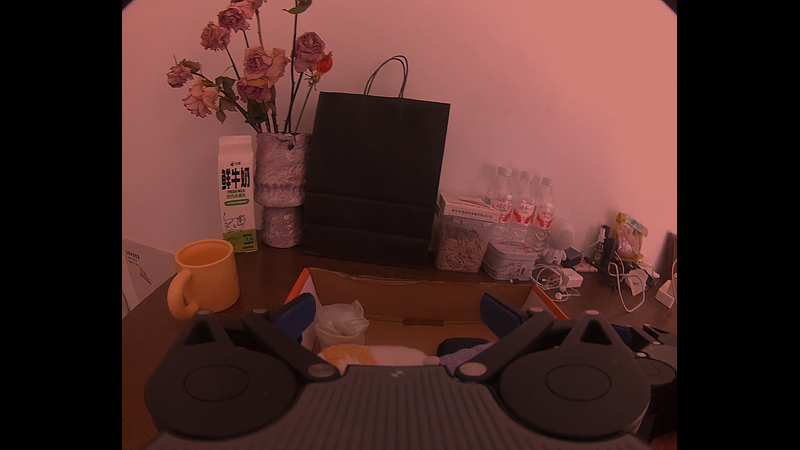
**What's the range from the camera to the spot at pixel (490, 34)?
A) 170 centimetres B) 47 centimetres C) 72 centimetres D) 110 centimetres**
B) 47 centimetres

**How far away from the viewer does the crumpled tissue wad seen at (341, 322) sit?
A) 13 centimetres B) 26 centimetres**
B) 26 centimetres

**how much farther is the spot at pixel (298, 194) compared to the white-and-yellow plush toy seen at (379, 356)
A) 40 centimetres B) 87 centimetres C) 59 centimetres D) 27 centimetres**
D) 27 centimetres

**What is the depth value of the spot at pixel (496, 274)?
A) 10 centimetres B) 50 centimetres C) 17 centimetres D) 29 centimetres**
B) 50 centimetres

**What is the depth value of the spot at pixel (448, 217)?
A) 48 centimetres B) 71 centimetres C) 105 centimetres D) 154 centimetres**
A) 48 centimetres

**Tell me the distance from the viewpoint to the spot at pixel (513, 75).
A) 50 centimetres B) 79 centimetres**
A) 50 centimetres

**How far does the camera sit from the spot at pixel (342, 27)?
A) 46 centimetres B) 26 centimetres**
A) 46 centimetres

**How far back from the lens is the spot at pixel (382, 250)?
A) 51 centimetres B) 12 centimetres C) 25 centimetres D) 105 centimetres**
A) 51 centimetres

